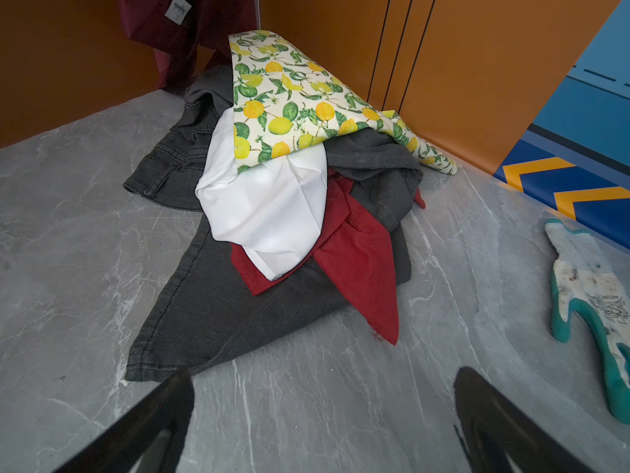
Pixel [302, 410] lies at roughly 0.236 m from the camera.
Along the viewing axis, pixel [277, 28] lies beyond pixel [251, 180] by 0.293 m.
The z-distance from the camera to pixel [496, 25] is 0.346 m.
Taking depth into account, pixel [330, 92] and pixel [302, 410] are 0.304 m apart.
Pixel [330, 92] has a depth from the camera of 0.299 m.
